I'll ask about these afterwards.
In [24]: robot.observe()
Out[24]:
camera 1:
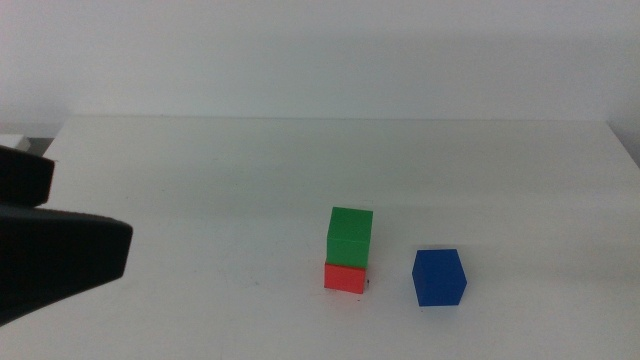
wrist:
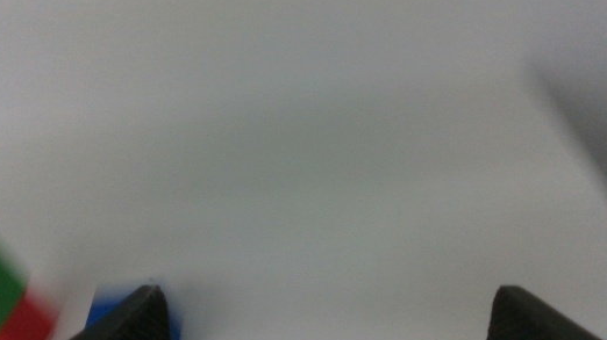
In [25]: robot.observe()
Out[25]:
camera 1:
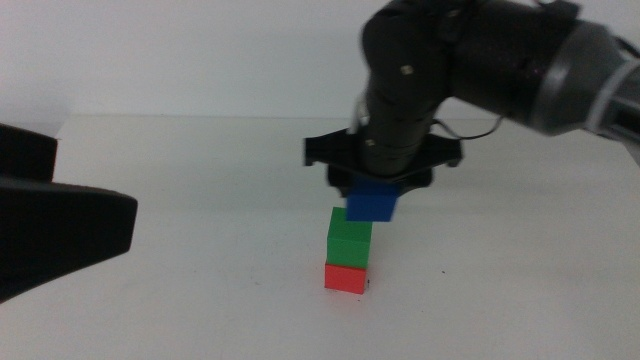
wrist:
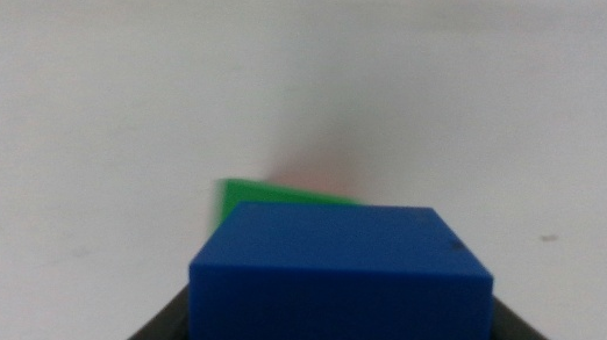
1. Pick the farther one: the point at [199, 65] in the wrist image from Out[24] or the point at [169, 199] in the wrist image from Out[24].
point at [199, 65] in the wrist image from Out[24]
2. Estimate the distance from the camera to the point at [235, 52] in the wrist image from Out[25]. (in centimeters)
28.1
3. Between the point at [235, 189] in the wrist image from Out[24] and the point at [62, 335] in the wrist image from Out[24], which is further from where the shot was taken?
point at [235, 189] in the wrist image from Out[24]
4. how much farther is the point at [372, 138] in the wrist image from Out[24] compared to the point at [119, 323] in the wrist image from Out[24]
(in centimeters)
47.0
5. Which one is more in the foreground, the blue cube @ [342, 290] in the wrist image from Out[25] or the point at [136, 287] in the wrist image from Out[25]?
blue cube @ [342, 290] in the wrist image from Out[25]
